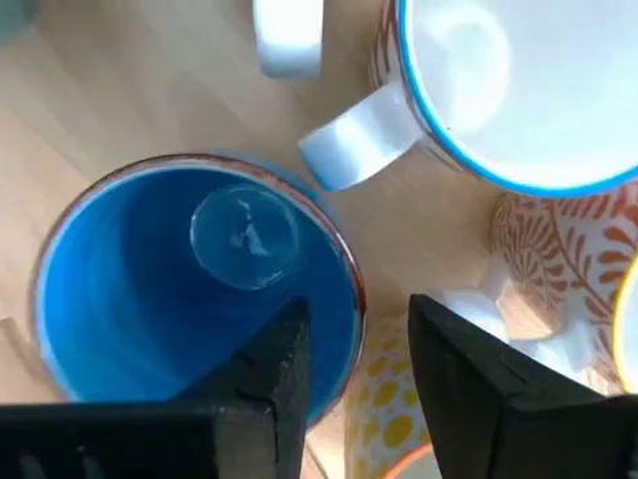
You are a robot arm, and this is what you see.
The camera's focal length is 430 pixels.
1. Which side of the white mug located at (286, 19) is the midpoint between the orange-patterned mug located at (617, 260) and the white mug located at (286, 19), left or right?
right
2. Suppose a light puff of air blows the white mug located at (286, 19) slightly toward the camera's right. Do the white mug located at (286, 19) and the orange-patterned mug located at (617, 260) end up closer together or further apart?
closer together
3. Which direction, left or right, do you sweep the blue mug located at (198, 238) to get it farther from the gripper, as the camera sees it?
left
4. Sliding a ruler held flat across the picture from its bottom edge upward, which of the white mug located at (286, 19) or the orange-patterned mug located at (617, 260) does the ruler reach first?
the orange-patterned mug
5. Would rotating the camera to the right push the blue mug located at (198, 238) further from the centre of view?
yes
